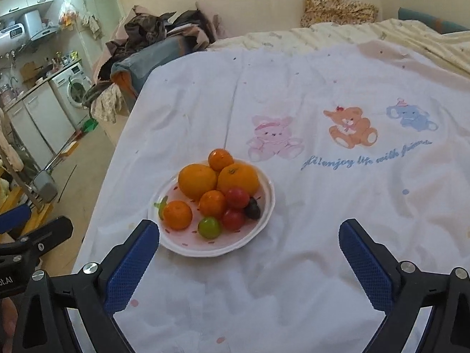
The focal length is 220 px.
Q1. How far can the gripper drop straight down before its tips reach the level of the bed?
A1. I'd estimate 148 mm.

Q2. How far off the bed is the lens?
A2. The camera is at 260 mm.

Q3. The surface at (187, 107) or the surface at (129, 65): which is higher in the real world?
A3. The surface at (129, 65) is higher.

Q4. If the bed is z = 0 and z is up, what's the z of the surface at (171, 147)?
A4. It's 15 mm up.

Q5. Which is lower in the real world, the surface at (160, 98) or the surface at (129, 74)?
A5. The surface at (160, 98) is lower.

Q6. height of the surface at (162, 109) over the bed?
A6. Its height is 52 mm.

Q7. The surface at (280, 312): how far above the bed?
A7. It's 0 mm up.

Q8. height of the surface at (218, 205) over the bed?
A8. Its height is 21 mm.

